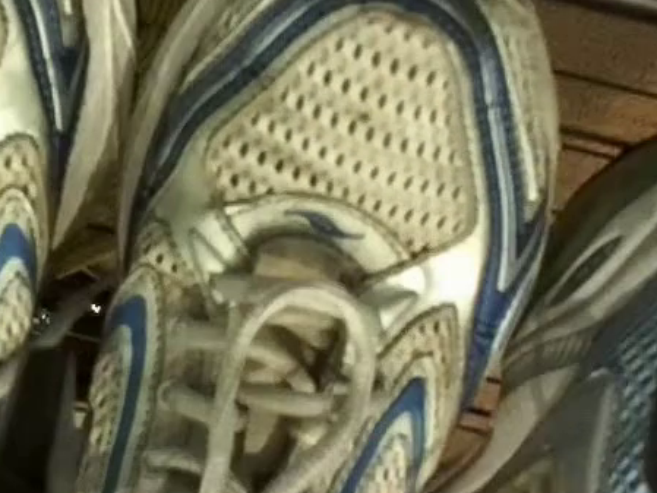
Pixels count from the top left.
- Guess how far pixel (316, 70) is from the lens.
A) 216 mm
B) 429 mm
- A)
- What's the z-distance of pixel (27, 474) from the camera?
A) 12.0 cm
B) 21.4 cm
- A)
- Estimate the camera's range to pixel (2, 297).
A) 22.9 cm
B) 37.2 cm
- A)
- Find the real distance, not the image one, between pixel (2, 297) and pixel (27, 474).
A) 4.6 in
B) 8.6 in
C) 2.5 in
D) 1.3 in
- A)
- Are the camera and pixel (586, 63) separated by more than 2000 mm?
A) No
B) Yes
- A)
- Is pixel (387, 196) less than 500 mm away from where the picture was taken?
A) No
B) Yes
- B)
